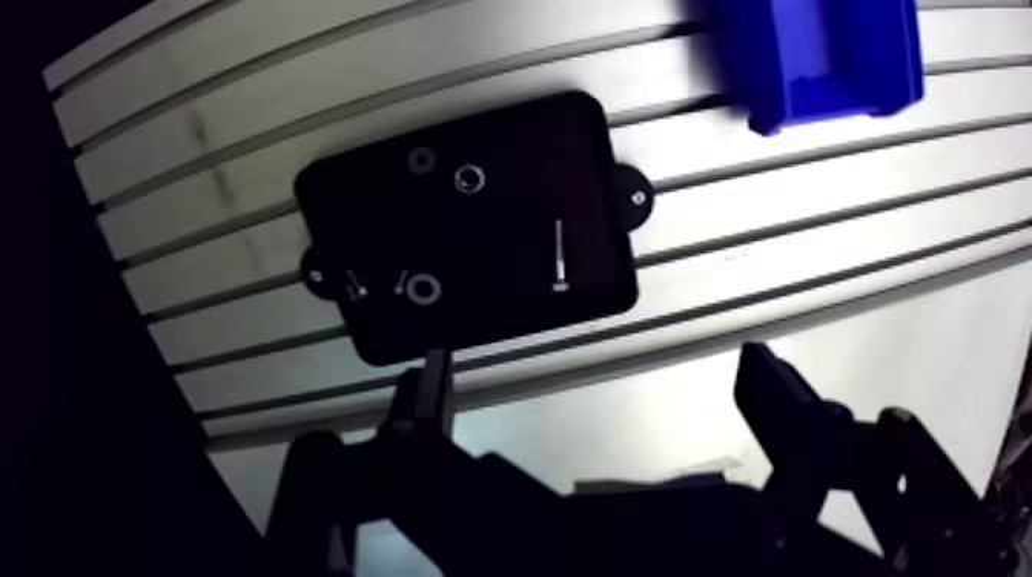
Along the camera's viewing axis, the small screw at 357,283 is 39 cm out.
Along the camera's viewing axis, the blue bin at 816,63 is 33 cm out.
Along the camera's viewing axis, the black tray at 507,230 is 38 cm out.
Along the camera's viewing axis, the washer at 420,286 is 40 cm out.
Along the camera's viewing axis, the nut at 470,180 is 37 cm out.
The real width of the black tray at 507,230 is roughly 15 cm.
